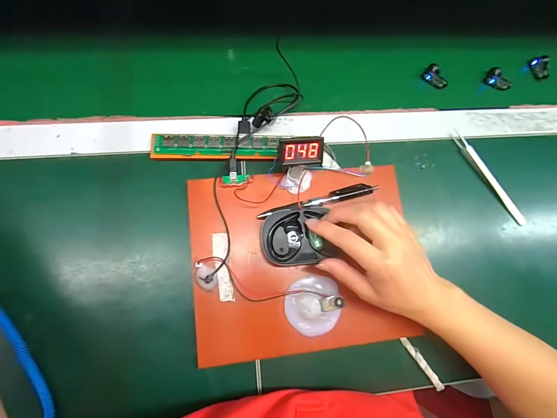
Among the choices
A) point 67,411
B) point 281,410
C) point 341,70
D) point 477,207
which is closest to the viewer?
point 281,410

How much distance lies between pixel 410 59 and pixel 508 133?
0.22 m

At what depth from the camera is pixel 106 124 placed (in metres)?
0.36

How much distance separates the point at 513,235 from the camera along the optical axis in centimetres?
38.8

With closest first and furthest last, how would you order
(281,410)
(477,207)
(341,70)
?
(281,410)
(477,207)
(341,70)

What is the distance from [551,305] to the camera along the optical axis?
39.2cm

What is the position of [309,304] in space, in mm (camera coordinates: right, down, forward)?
(33, 102, 317)

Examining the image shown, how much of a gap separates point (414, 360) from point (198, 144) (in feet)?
1.14

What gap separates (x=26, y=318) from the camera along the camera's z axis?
0.31 m

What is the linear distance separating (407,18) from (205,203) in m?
0.47

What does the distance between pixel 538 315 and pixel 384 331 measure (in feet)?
0.74

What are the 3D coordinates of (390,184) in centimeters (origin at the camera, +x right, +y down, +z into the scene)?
(13.6, -3.0, 36.4)

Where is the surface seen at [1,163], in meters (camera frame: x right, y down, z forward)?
(-0.297, -0.048, 0.320)

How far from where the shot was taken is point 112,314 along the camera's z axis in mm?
320

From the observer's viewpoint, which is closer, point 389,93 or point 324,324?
point 324,324

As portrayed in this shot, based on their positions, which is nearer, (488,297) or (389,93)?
(488,297)

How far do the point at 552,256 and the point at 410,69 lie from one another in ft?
1.21

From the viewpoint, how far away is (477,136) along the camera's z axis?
0.40 metres

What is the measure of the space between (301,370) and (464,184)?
31.2 centimetres

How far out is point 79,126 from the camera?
1.170ft

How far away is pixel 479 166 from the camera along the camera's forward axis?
1.277 feet

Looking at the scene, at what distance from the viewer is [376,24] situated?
0.51m

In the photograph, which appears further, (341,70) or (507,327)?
(341,70)
